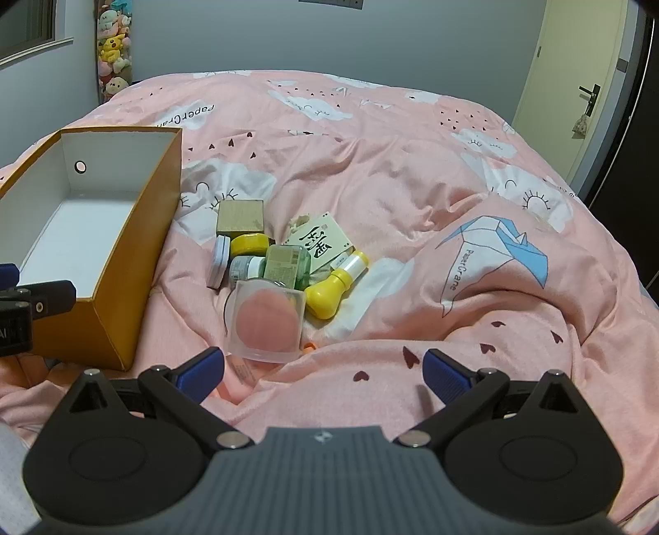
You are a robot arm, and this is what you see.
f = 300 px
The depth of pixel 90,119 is 60 cm.
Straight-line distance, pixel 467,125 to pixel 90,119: 119 cm.
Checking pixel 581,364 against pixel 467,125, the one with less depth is pixel 581,364.
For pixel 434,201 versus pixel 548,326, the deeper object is pixel 434,201.
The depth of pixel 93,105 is 148 cm.
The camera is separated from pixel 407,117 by 88 cm.
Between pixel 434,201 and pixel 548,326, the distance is 21 cm.
